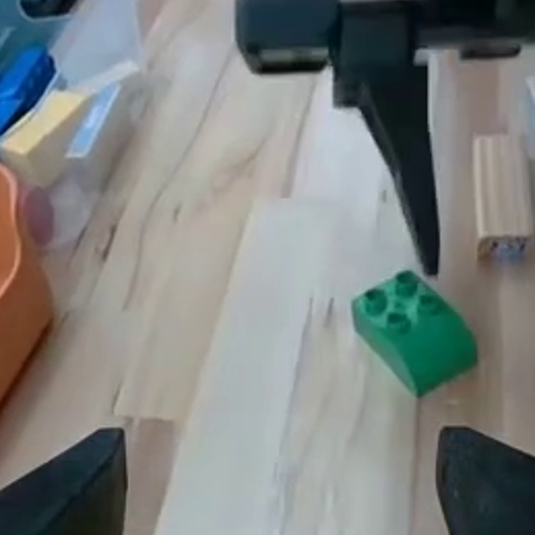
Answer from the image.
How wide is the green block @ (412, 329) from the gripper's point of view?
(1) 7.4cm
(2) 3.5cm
(2)

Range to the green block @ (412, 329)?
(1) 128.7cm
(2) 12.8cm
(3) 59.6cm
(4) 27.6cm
(4)

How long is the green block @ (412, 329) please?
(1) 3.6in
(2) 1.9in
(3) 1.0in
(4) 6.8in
(2)

